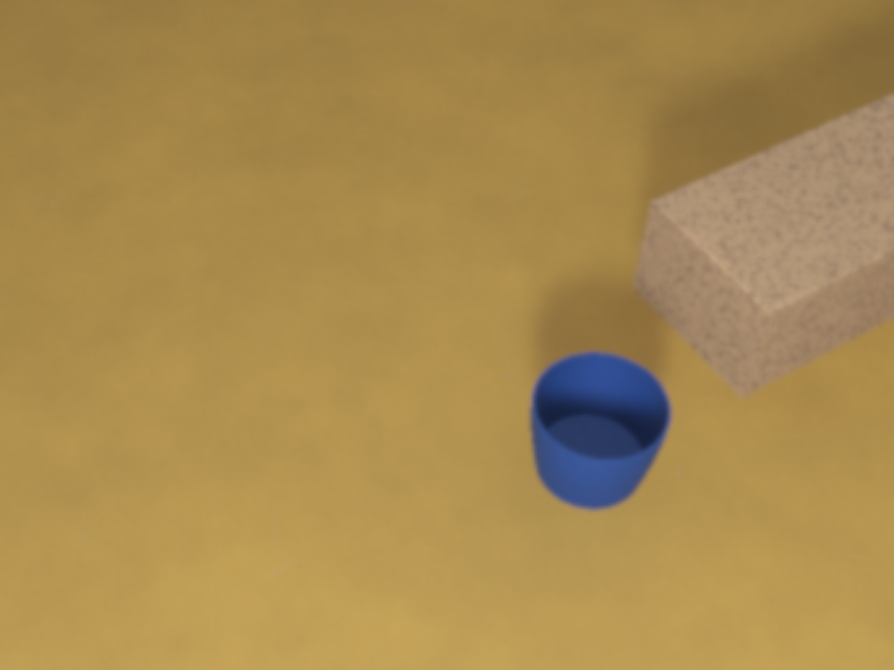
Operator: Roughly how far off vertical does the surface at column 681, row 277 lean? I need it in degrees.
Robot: 0°
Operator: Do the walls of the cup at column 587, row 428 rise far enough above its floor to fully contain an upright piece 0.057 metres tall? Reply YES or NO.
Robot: NO
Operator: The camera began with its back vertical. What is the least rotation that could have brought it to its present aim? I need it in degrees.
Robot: 48°
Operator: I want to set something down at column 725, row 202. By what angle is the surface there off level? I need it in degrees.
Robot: 0°
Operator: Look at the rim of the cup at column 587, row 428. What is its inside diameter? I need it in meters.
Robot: 0.043 metres
